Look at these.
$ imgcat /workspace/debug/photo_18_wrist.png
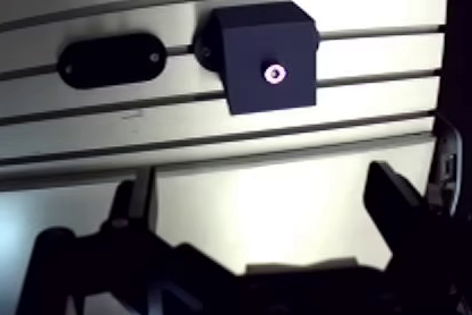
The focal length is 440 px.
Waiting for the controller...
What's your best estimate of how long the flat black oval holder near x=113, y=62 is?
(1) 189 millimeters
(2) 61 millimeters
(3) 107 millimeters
(3)
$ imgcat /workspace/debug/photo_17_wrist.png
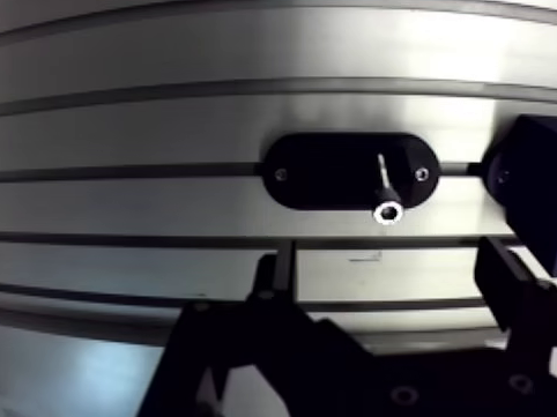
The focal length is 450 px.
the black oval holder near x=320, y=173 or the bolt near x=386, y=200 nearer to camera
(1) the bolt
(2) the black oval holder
(1)
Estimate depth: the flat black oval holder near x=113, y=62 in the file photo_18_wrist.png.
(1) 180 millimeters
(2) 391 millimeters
(2)
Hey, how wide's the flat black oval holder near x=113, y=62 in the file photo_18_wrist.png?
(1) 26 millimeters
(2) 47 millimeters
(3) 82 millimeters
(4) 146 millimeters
(2)
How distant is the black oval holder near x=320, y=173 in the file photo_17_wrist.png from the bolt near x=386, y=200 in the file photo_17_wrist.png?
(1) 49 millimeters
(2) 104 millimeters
(1)
